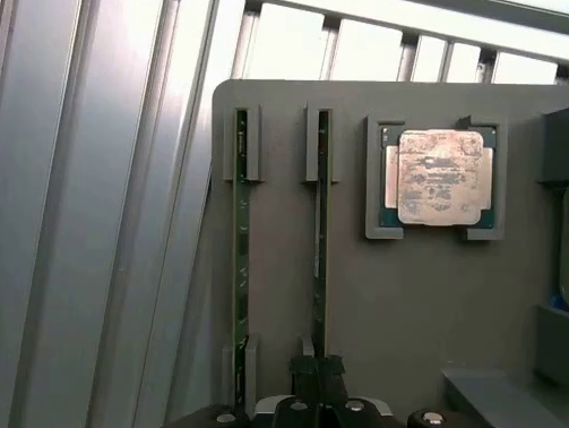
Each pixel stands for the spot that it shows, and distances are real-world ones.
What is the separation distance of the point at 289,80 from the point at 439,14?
0.08 m

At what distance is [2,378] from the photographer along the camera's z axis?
225 millimetres

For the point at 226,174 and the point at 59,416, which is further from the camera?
the point at 59,416

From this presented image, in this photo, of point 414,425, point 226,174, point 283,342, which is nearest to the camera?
point 414,425

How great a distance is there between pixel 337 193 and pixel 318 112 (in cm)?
4.2

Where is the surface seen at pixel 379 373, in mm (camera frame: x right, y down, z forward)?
(47, 78, 218)

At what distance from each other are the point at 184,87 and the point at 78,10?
65mm

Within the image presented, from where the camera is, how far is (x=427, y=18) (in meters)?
0.22

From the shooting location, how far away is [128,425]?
0.743 feet

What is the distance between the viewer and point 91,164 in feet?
0.73

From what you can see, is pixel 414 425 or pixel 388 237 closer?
pixel 414 425

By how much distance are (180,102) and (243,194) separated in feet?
0.20

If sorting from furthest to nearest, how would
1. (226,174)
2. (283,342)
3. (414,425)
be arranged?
(283,342) > (226,174) > (414,425)

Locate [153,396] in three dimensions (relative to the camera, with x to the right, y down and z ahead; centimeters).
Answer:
(-6.7, 9.4, 22.6)

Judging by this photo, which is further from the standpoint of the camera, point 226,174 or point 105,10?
point 105,10

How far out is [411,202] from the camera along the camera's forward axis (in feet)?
0.67

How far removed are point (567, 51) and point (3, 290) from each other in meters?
0.31

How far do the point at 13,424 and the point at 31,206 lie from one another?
0.11 metres

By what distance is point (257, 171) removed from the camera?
0.19 metres

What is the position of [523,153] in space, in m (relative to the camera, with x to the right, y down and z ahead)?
(0.116, -0.030, 0.216)

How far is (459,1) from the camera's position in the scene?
22.1 centimetres

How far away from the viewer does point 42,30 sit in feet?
0.72

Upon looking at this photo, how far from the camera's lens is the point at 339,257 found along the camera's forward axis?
0.22 m
